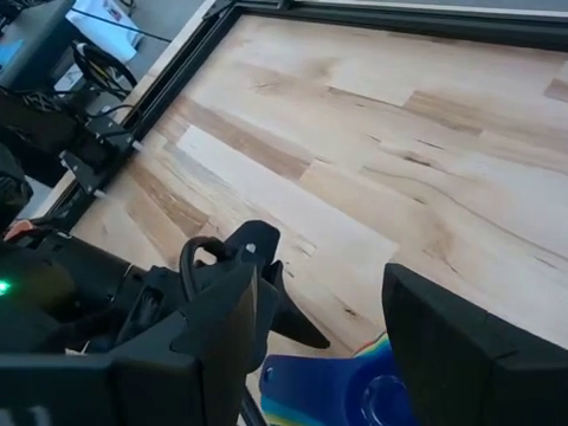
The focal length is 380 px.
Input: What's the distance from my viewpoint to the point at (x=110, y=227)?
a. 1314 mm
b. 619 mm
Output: b. 619 mm
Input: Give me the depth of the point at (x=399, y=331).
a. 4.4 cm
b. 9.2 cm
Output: b. 9.2 cm
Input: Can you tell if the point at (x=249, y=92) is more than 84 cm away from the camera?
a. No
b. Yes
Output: a. No
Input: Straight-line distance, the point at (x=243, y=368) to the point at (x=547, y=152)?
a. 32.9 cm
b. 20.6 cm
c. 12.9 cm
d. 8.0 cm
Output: a. 32.9 cm
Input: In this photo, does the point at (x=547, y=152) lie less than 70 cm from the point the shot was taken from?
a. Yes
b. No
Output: a. Yes
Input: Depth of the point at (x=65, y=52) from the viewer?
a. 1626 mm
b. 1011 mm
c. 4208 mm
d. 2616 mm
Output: b. 1011 mm
